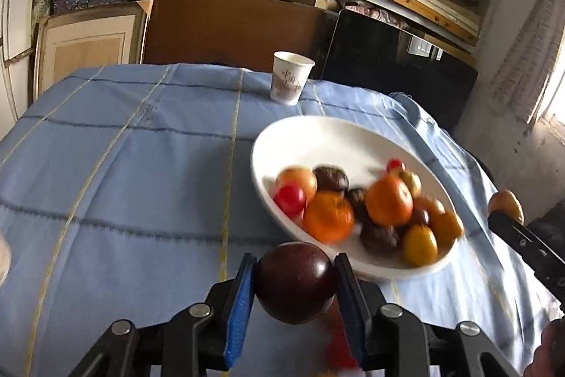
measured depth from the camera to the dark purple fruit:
0.103 m.
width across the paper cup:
0.061 m.
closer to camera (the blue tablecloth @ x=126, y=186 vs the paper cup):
The blue tablecloth.
